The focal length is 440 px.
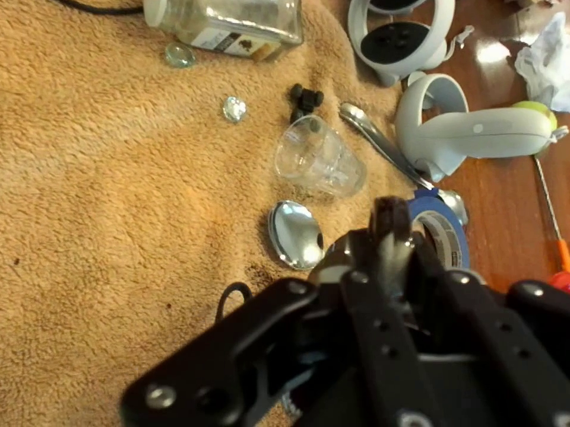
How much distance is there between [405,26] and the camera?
0.385 meters

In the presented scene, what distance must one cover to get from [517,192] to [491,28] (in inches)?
8.20

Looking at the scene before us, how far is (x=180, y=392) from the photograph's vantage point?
0.085m

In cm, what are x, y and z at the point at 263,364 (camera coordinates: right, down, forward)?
(-0.5, 3.5, 10.1)

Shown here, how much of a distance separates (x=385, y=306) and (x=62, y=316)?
205 mm

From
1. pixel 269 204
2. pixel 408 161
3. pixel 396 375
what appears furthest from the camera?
pixel 408 161

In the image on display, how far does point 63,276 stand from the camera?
25.0 centimetres

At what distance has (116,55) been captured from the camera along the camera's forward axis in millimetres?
280

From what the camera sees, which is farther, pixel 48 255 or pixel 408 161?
pixel 408 161

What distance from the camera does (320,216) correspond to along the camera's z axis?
0.350 meters

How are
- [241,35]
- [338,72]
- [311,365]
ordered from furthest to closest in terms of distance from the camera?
[338,72], [241,35], [311,365]

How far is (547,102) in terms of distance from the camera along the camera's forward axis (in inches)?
21.58

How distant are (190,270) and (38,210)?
0.094 meters

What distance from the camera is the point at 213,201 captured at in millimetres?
305

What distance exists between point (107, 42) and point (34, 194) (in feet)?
0.345

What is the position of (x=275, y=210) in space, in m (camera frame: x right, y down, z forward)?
(-0.006, -0.002, 0.311)

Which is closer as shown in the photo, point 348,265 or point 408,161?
point 348,265

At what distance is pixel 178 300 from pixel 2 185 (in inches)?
4.59

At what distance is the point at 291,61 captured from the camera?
1.166 feet

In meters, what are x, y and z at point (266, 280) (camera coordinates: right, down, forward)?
(-0.013, 0.049, 0.318)

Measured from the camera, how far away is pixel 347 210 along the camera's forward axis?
1.204 feet

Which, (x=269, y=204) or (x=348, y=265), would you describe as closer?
(x=348, y=265)
